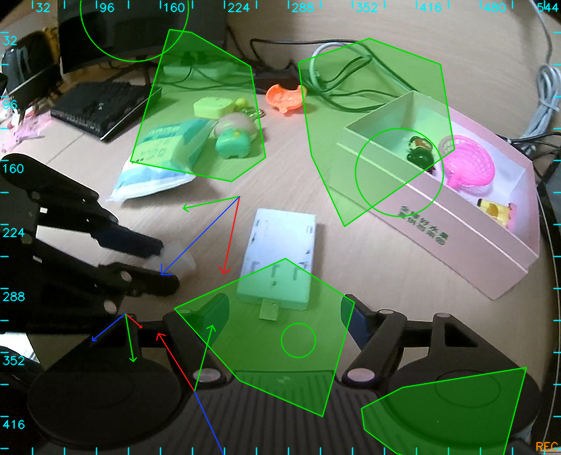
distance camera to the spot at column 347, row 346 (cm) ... 16.6
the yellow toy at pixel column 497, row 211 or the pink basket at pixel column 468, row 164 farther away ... pink basket
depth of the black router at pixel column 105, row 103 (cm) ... 34.6
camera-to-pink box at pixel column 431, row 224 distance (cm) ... 19.5
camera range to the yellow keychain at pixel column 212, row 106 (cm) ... 32.1
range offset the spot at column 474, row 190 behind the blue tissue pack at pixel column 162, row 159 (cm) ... 5.1
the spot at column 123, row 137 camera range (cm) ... 33.2
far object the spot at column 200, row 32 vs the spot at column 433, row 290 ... spot at column 200, row 32
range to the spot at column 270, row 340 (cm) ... 16.9
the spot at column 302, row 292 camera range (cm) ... 16.9
